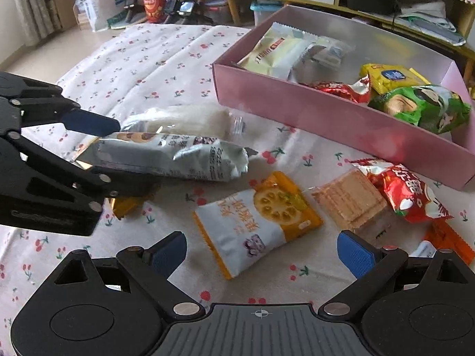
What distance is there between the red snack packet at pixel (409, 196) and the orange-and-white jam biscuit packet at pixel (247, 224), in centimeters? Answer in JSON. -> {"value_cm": 10.9}
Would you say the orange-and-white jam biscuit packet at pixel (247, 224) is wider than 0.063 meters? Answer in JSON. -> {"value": false}
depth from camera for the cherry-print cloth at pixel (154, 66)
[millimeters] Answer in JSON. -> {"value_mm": 298}
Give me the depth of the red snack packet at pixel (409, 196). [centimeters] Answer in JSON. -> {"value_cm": 15.2}
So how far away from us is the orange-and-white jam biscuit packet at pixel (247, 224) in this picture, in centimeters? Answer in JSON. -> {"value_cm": 15.6}
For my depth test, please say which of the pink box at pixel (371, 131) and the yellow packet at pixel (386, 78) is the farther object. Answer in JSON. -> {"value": "yellow packet"}
